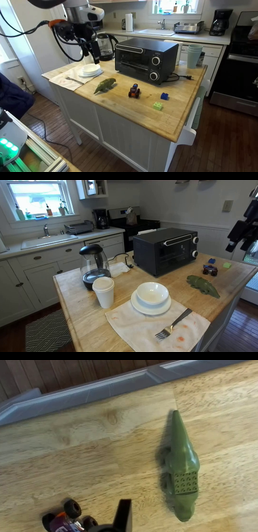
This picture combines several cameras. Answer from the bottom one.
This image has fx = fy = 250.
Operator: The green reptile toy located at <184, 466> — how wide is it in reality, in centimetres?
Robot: about 4.7 cm
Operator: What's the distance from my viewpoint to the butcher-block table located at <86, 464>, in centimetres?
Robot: about 35.9 cm
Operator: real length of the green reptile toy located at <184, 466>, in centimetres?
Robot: about 14.7 cm
